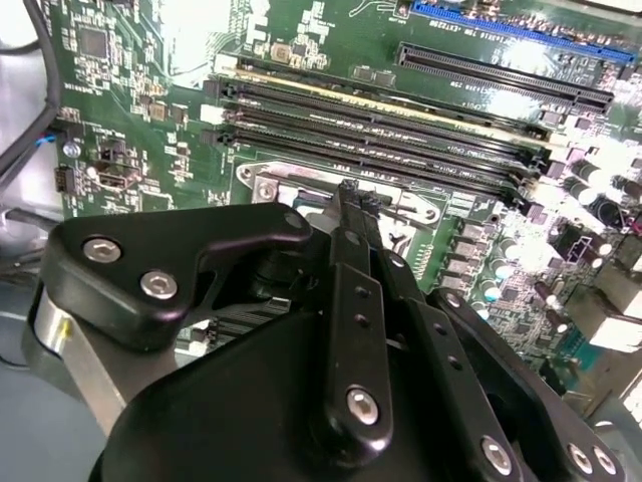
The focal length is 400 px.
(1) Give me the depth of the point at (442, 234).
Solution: About 20.5 centimetres.
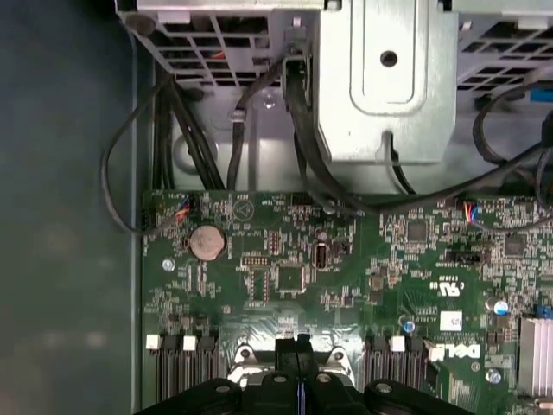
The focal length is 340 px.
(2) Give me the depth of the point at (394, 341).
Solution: About 18.5 centimetres.
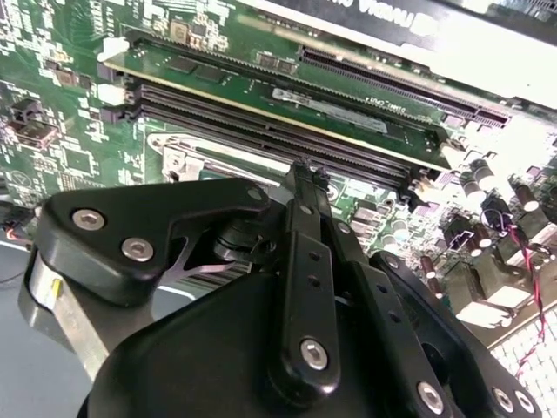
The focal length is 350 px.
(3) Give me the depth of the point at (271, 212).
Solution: About 11.6 centimetres.
